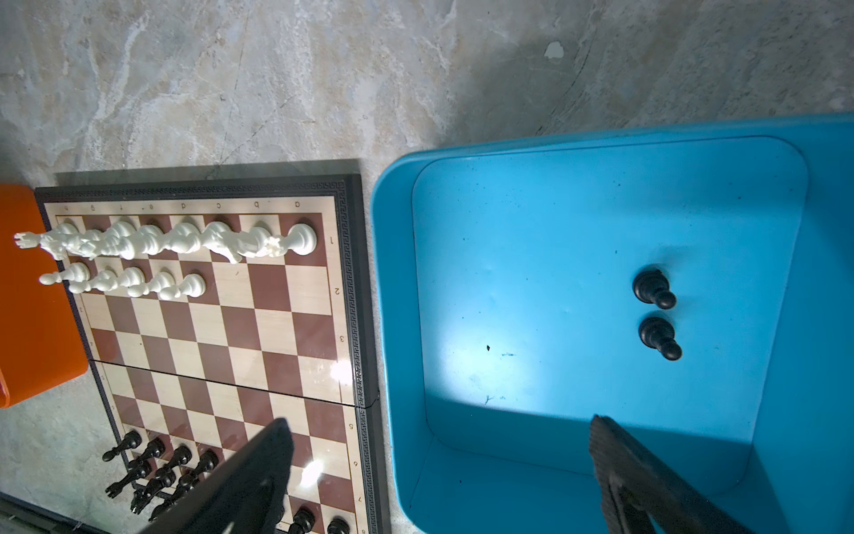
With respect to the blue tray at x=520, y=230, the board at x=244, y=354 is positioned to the left in the frame.
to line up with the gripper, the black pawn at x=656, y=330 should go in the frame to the left.
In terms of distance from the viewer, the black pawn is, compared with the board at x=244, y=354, closer.
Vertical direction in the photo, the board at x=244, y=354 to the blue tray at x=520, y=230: up.
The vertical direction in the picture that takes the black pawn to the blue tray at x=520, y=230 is up.
